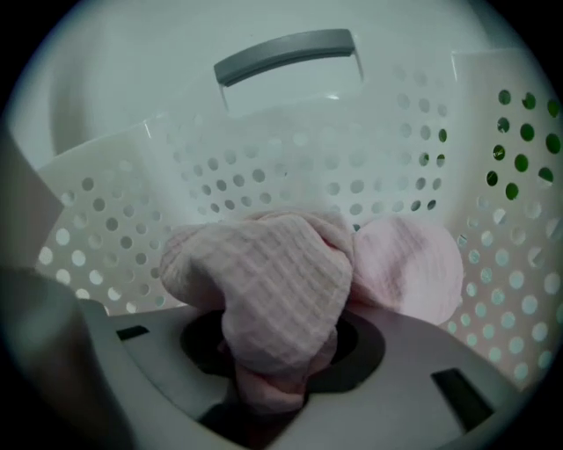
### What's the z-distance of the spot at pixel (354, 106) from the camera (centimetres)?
13.6 cm

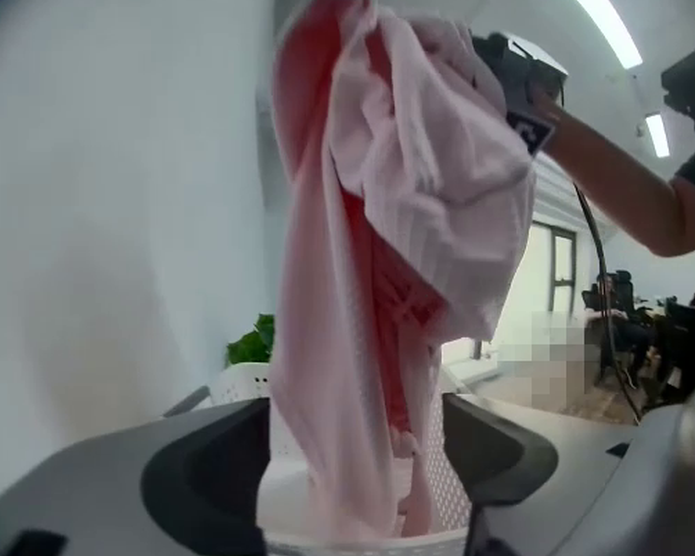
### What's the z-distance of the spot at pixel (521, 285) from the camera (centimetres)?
216.9 cm

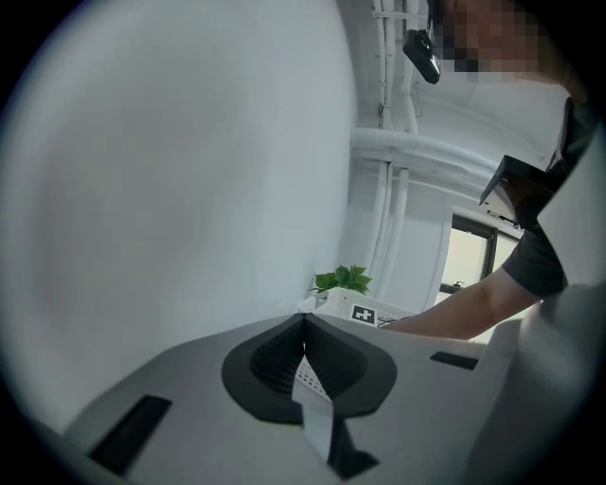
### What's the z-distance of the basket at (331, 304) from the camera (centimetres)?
47.3 cm

